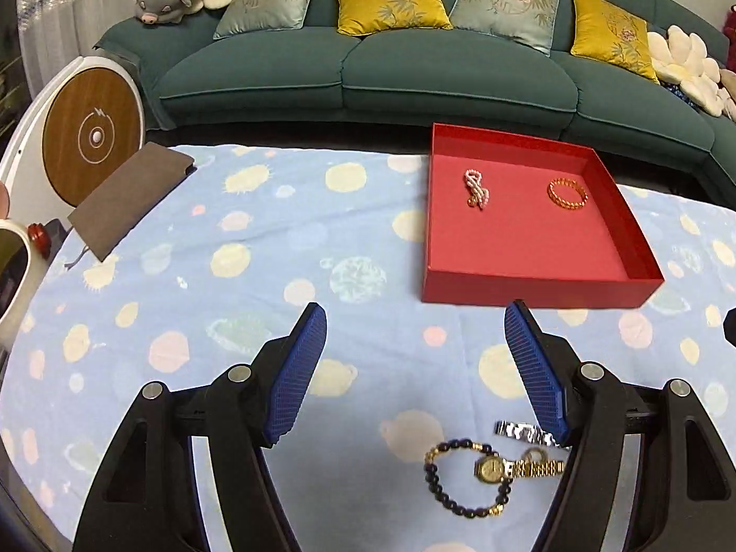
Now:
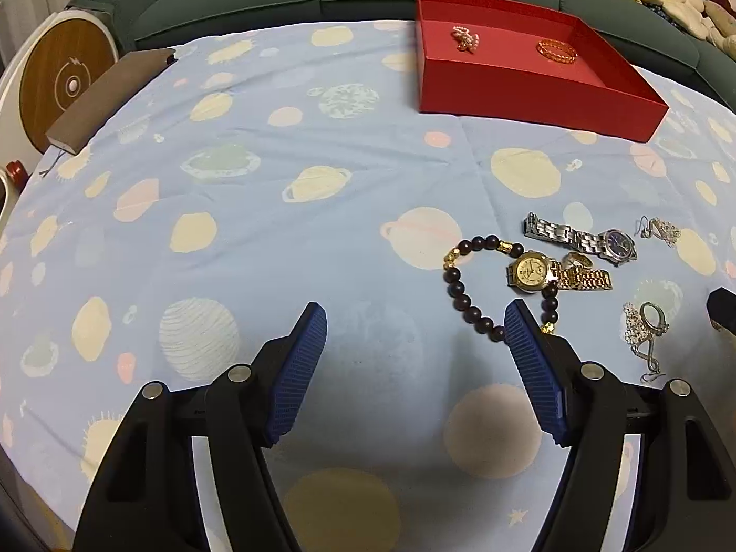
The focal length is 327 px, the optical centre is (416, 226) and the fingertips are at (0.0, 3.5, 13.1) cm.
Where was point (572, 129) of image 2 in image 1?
[565, 309]
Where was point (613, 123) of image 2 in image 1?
[606, 301]
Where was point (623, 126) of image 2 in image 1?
[616, 300]
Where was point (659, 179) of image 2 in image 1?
[642, 349]
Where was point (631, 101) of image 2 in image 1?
[626, 286]
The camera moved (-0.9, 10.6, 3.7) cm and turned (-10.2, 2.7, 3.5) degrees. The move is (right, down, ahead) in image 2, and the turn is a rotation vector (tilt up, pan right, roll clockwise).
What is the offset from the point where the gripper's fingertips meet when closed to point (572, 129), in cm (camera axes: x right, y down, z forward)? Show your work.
In image 1: (565, 309)
Lens distortion: too large to triangulate
Depth: about 26.2 cm
Right of the camera: about 14.1 cm
Down from the camera: about -8.7 cm
From the fingertips = (right, down, depth) - fingertips = (14.1, -8.7, 26.2) - (0.0, 3.5, 13.1) = (14.1, -12.2, 13.1) cm
Would closing now pinch that exact spot? no
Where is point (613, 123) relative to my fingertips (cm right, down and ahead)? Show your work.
In image 1: (606, 301)
Lens distortion: too large to triangulate
Depth: about 25.0 cm
Right of the camera: about 18.1 cm
Down from the camera: about -9.5 cm
From the fingertips = (right, down, depth) - fingertips = (18.1, -9.5, 25.0) - (0.0, 3.5, 13.1) = (18.1, -13.0, 11.9) cm
Would closing now pinch that exact spot? no
